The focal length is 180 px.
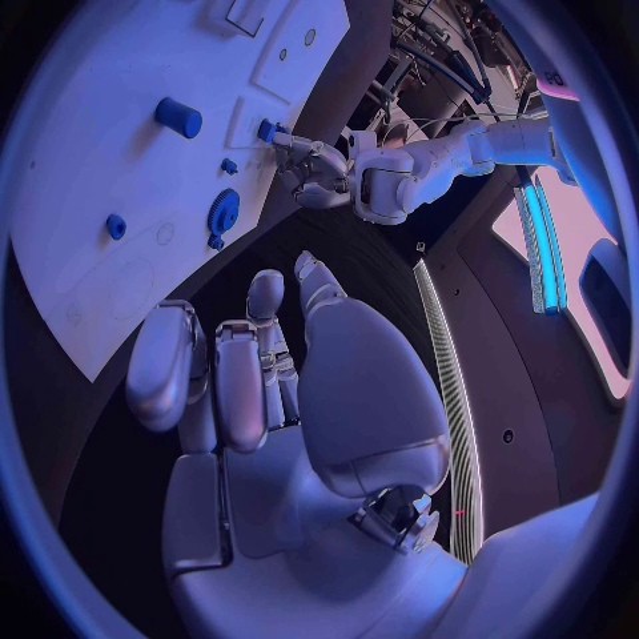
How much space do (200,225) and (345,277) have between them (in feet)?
3.869

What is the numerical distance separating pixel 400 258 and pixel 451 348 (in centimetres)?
136.0

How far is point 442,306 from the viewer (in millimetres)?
2094

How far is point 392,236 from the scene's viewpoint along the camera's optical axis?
8.696 feet

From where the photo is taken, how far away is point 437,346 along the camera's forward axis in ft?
6.302

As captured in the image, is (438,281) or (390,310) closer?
(390,310)

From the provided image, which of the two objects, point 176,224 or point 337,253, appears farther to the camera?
point 337,253

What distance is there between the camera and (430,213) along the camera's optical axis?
2.390 m

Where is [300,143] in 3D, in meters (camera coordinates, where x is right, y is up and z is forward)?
(-0.021, 0.208, 0.216)

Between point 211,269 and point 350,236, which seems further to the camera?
point 350,236

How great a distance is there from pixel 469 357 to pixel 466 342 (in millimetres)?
157

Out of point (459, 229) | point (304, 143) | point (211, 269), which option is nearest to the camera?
point (304, 143)

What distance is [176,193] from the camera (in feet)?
0.454

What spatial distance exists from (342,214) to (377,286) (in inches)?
32.09

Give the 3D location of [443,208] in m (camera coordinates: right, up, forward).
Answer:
(2.167, 1.483, 2.315)

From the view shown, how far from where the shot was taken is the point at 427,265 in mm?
2627

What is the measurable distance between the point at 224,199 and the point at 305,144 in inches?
5.29

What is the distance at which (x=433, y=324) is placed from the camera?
6.962 ft

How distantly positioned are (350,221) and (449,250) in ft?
5.777

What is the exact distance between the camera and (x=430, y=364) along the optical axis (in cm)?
165.5

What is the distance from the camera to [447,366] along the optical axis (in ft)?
5.531

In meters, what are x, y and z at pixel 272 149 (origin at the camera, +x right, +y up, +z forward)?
(-0.074, 0.238, 0.256)

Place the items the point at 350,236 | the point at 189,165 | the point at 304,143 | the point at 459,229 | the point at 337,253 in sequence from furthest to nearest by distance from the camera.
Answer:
the point at 459,229 → the point at 350,236 → the point at 337,253 → the point at 304,143 → the point at 189,165
